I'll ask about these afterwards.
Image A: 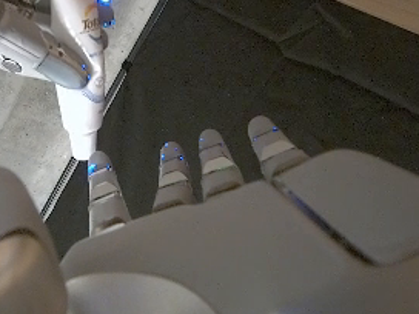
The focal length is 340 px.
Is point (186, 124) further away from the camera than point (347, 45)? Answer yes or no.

yes

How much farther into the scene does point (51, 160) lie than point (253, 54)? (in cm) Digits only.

31.6

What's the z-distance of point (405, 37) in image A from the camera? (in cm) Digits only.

55.6

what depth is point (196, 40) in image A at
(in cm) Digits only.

78.4

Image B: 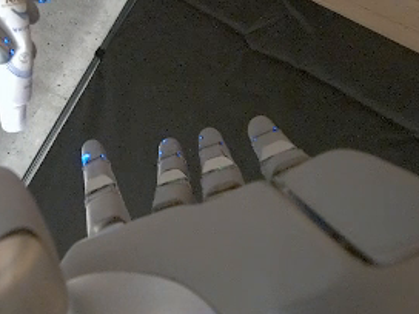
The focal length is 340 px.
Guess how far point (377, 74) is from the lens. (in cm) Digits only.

54.4

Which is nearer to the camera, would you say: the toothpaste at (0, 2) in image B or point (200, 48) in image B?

toothpaste at (0, 2) in image B

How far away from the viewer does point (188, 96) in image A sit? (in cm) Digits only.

76.4

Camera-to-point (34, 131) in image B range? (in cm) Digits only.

96.2

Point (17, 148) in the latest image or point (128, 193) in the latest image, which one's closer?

point (128, 193) in the latest image

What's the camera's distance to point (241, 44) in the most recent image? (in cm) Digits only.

66.7

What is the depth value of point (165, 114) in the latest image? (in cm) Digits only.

72.0

